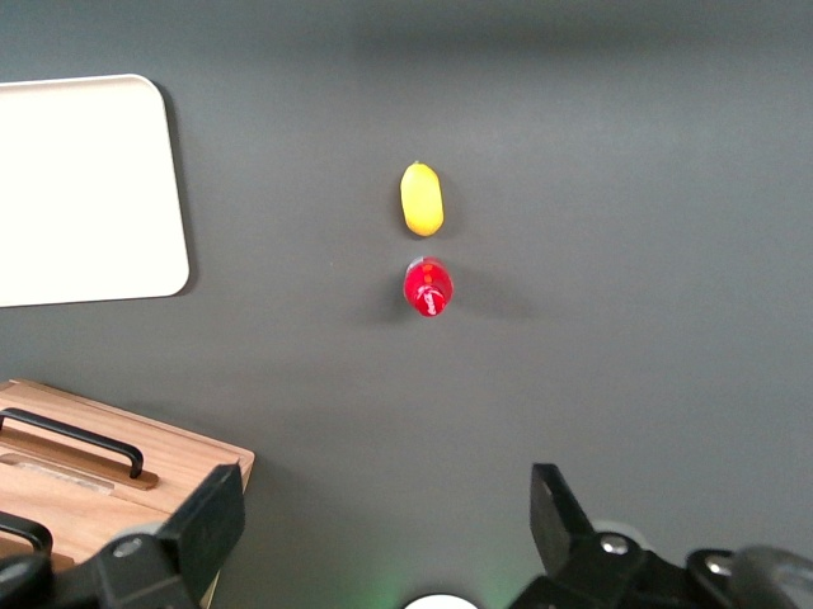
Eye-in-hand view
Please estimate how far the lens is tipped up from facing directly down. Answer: ~10 degrees
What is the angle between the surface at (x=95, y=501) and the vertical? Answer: ~5 degrees
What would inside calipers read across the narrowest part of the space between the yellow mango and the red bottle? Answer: ~1 inch
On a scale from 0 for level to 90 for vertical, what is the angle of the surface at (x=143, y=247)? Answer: ~1 degree
